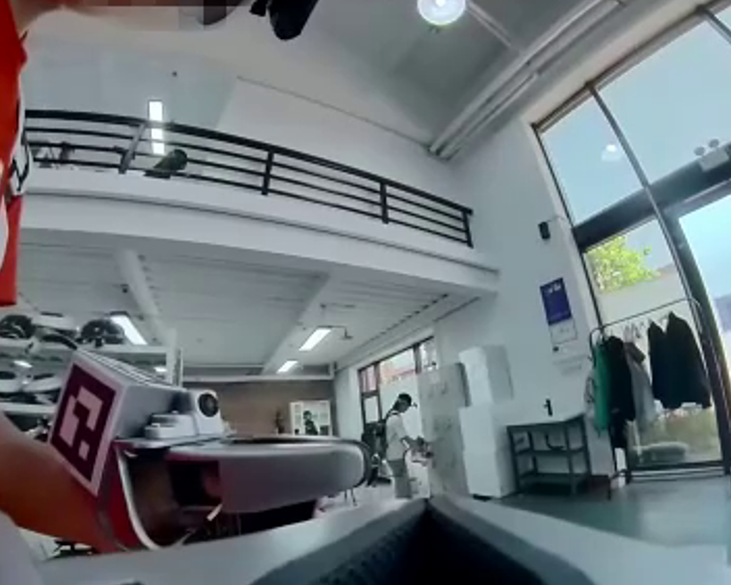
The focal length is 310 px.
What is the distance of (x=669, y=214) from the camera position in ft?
6.222

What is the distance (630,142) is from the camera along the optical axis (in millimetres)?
2267

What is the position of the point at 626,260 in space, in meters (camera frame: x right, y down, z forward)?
(2.332, -0.368, 2.249)

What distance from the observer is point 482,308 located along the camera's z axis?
3444mm

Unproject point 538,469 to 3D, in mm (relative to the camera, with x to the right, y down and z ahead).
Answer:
(1553, 1638, 2301)

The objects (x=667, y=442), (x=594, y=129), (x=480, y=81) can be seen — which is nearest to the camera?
(x=667, y=442)

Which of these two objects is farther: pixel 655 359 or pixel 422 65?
pixel 422 65

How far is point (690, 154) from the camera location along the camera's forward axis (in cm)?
173.4

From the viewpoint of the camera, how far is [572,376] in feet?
7.491

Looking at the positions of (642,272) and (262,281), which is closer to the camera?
(642,272)

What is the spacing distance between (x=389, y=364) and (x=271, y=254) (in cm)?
358.3

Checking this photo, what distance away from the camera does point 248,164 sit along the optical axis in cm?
284.4

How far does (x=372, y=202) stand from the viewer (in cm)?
321.0

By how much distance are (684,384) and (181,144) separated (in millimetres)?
4617

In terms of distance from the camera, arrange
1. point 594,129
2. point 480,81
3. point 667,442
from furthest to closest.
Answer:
point 480,81
point 594,129
point 667,442

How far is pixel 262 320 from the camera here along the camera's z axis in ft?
13.811

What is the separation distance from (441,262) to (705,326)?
2430mm

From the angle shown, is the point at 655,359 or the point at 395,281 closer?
the point at 655,359

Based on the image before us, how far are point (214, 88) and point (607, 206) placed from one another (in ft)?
14.582

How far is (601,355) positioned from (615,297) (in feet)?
2.431

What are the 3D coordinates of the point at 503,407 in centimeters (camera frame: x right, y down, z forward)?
(131.1, 111.0, 268.0)

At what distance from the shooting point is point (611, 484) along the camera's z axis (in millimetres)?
1677

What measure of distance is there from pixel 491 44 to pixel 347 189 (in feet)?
9.157
